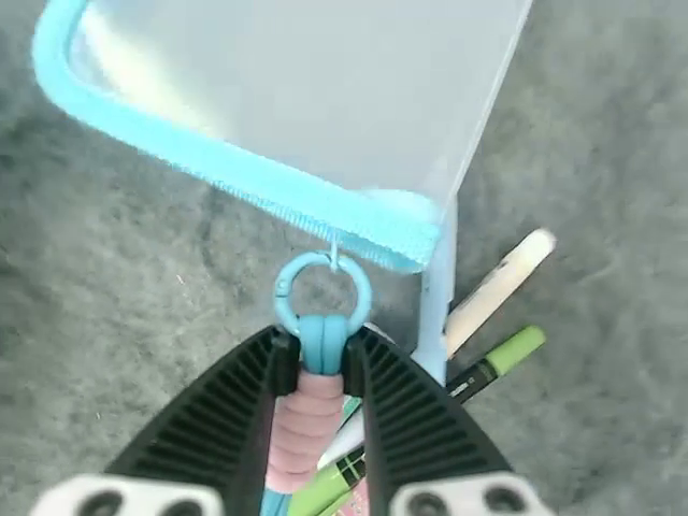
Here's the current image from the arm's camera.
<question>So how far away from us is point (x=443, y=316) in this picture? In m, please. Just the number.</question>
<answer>0.192</answer>
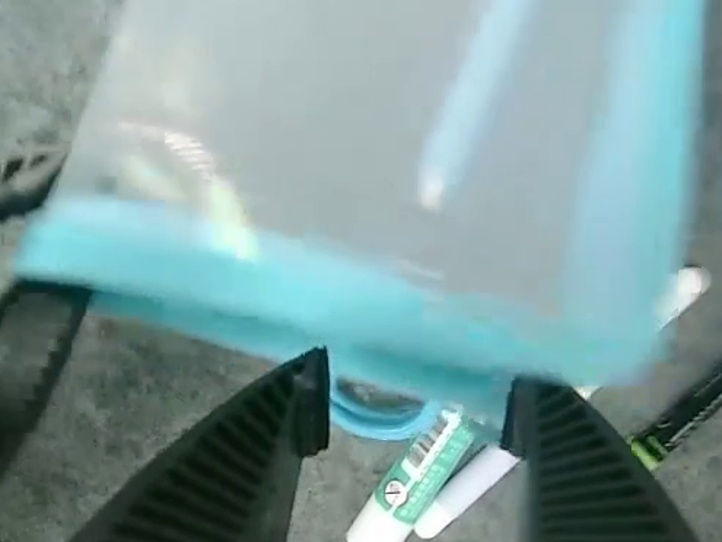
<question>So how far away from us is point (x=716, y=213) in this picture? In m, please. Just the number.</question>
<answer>0.233</answer>
